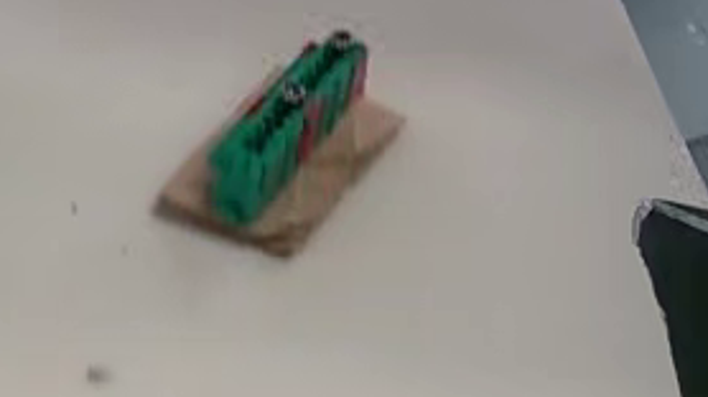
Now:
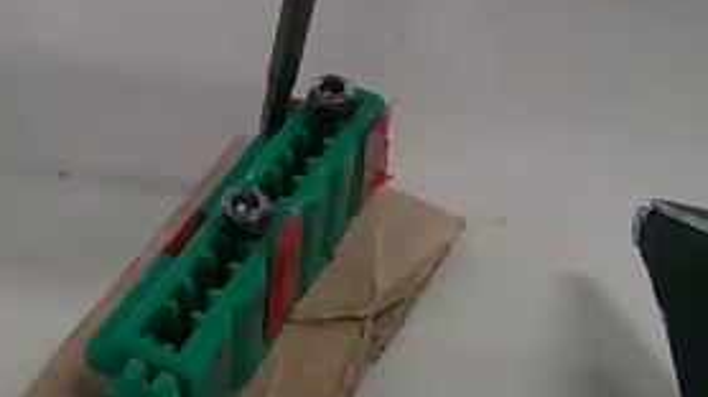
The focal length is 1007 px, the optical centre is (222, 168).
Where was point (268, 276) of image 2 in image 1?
[302, 130]
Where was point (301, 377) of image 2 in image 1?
[314, 186]
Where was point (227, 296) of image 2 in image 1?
[280, 133]
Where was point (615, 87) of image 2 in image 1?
[507, 57]
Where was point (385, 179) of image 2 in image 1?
[363, 91]
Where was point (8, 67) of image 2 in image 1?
[137, 23]
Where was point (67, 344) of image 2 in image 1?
[187, 166]
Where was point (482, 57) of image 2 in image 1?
[428, 35]
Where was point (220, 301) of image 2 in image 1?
[276, 136]
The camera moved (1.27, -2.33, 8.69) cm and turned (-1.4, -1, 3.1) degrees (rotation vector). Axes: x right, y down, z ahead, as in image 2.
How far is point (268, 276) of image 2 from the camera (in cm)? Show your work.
Match in image 1: (302, 130)
Lens distortion: small
Without the rotation = (302, 130) rotated by (1.4, 1, -3.1) degrees = (317, 101)
Disparity in y = 101 - 276 = -175 px
Pixels from centre = 101 - 168 = -67 px
Depth = (focal length * move down - pixels from centre * move ahead) / disparity = (1007 * (-2.33) - (-67) * 8.69) / (-175) = (-2346.31 - (-582.23)) / (-175) = -1764.08 / (-175) = 10.1 cm
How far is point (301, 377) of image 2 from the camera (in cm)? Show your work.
Match in image 1: (314, 186)
Lens distortion: small
Without the rotation = (314, 186) rotated by (1.4, 1, -3.1) degrees = (332, 156)
Disparity in y = 156 - 377 = -221 px
Pixels from centre = 156 - 168 = -12 px
Depth = (focal length * move down - pixels from centre * move ahead) / disparity = (1007 * (-2.33) - (-12) * 8.69) / (-221) = (-2346.31 - (-104.28)) / (-221) = -2242.03 / (-221) = 10.1 cm
